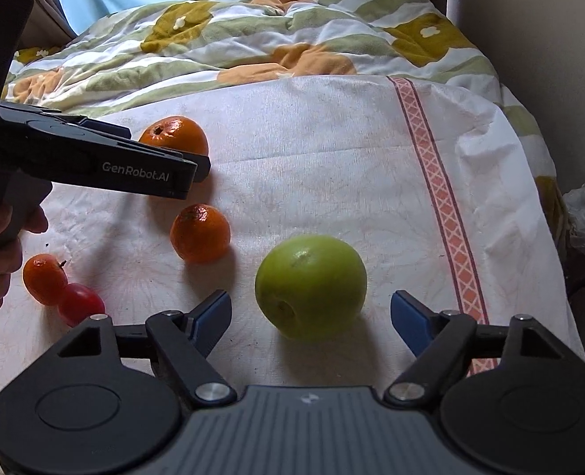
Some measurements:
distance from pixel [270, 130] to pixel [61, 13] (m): 1.654
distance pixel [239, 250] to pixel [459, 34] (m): 0.745
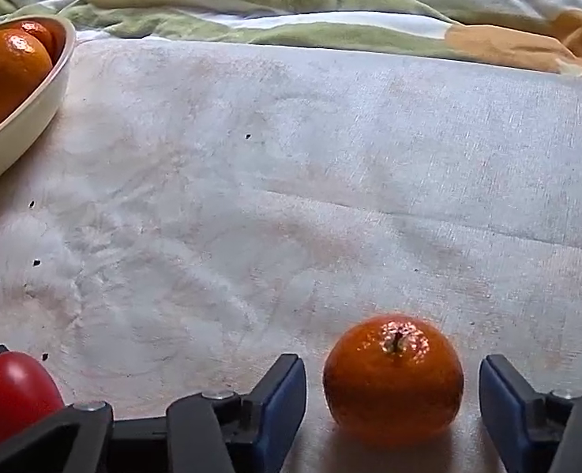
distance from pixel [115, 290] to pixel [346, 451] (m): 0.110
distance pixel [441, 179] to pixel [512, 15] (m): 0.517
